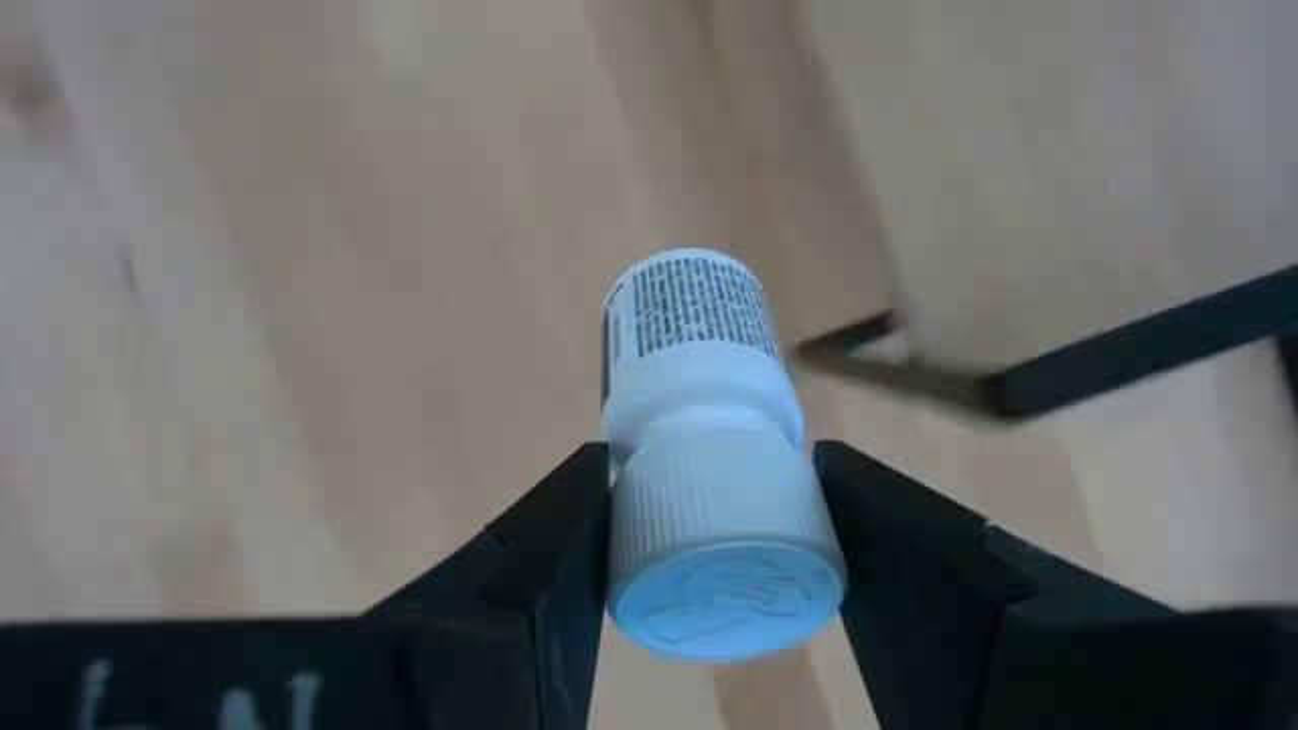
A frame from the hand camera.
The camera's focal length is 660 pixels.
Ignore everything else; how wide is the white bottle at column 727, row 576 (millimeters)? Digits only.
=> 28
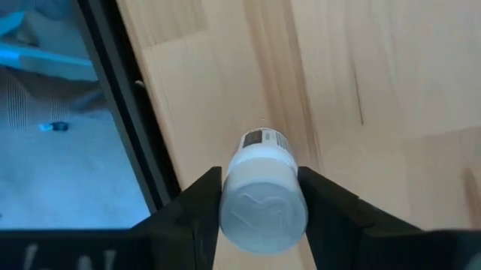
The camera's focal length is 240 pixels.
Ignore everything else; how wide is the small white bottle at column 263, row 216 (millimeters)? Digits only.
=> 26
